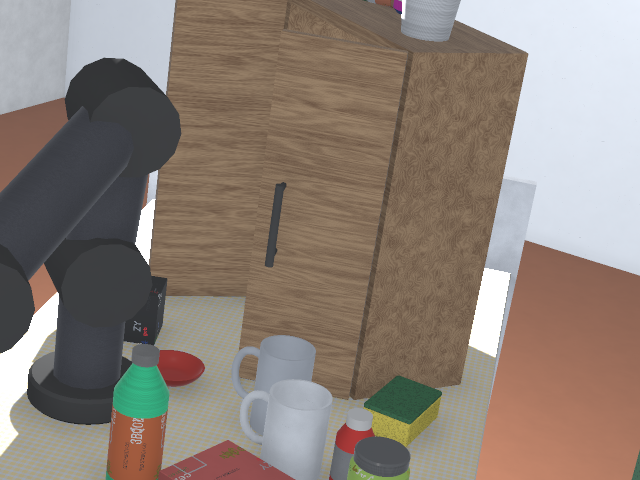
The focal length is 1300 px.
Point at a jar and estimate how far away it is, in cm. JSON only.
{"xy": [379, 460], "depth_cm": 133.3}
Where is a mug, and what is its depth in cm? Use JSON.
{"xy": [292, 427], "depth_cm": 149.1}
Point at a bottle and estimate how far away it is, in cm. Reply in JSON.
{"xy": [348, 440], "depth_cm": 149.2}
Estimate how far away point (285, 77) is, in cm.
158.8
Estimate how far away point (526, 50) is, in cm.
422.9
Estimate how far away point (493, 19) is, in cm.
425.3
